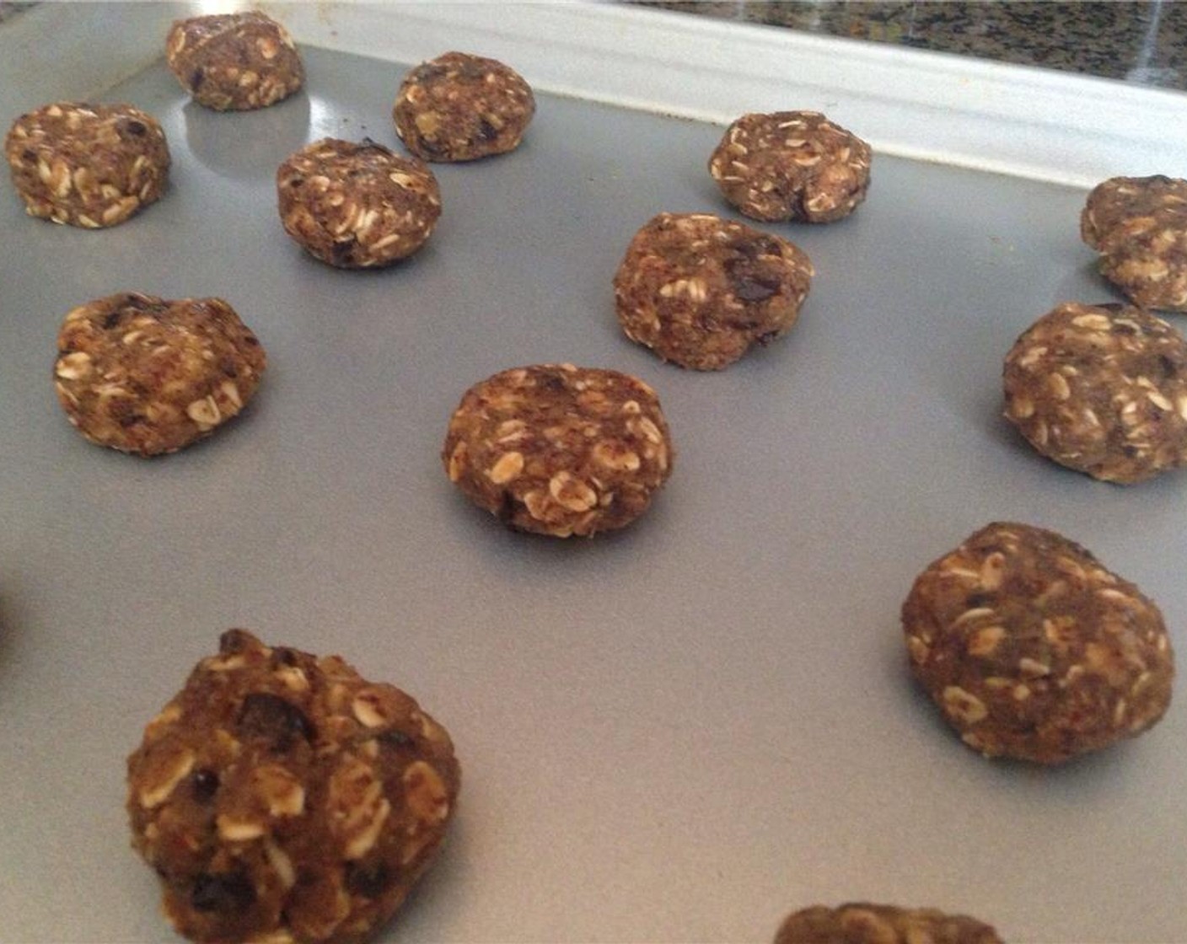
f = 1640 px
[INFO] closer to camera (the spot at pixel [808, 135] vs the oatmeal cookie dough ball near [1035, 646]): The oatmeal cookie dough ball near [1035, 646]
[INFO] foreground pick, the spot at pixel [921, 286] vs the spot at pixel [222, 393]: The spot at pixel [222, 393]
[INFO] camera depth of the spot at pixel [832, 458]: 0.294 meters
